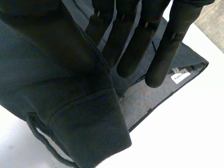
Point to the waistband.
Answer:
[88, 135]

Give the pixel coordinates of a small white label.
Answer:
[180,77]

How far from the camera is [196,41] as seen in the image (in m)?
0.521

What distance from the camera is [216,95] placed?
34.2 centimetres

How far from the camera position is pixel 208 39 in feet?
2.042

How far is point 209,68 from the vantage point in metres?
0.417

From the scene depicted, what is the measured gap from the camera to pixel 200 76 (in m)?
0.360

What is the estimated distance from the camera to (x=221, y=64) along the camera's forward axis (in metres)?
0.506

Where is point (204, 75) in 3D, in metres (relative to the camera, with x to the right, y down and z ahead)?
(0.219, -0.019, 0.373)

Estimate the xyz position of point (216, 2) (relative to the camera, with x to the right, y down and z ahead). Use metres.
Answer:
(0.392, -0.305, 0.586)

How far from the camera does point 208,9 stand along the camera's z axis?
1.997 feet

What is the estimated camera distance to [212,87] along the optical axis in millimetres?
355

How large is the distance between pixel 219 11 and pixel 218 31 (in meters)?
0.071
